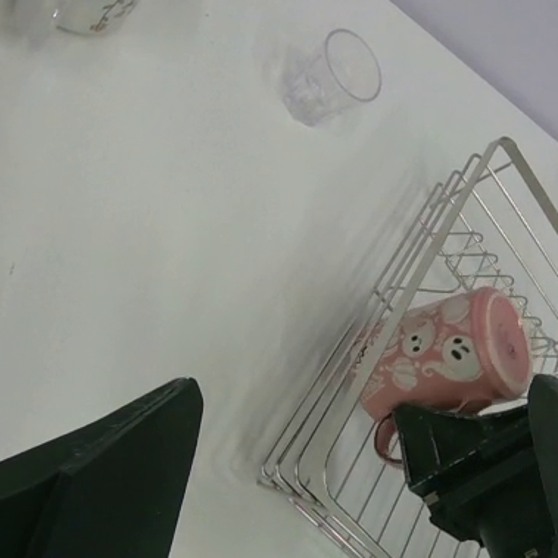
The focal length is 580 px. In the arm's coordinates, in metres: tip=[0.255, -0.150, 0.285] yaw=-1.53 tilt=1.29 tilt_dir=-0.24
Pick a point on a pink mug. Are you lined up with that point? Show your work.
Pink mug: at (446, 349)
Spot straight below the gripper: (47, 449)
Error right in the picture ≈ 0.214 m
Error up in the picture ≈ 0.074 m
Picture right, in the arm's axes = (cos(yaw), sin(yaw)) = (cos(-1.53), sin(-1.53)) = (0.041, -0.999)
Picture up, in the arm's axes = (-sin(yaw), cos(yaw)) = (0.999, 0.041)
Move = error right × picture right + error up × picture up = 0.214 × (0.041, -0.999) + 0.074 × (0.999, 0.041) = (0.083, -0.211) m
Goal = tip + move = (0.255, -0.150) + (0.083, -0.211) = (0.338, -0.361) m
Distance to move = √(0.083² + (-0.211)²) = 0.227 m
Lined up (within 0.02 m)? 0.227 ≥ 0.02, so no
